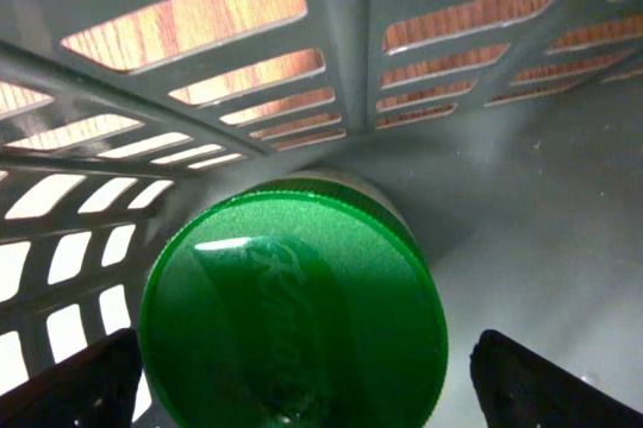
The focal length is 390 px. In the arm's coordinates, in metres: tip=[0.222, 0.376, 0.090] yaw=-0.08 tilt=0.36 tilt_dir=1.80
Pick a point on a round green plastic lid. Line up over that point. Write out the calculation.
Round green plastic lid: pixel (295, 337)
Spot straight below the gripper: (298, 350)
Error right in the image ≈ 0.001 m
Error up in the image ≈ 0.009 m
Image right, in the arm's axes = (cos(yaw), sin(yaw)) = (cos(-0.08), sin(-0.08)) = (0.997, -0.080)
Image up, in the arm's axes = (-sin(yaw), cos(yaw)) = (0.080, 0.997)
Move = error right × image right + error up × image up = 0.001 × (0.997, -0.080) + 0.009 × (0.080, 0.997) = (0.002, 0.009) m
New position = tip + move = (0.222, 0.376) + (0.002, 0.009) = (0.224, 0.385) m
Length of the move = √(0.002² + 0.009²) = 0.009 m
Lined up already (within 0.02 m)? 0.009 < 0.02, so yes
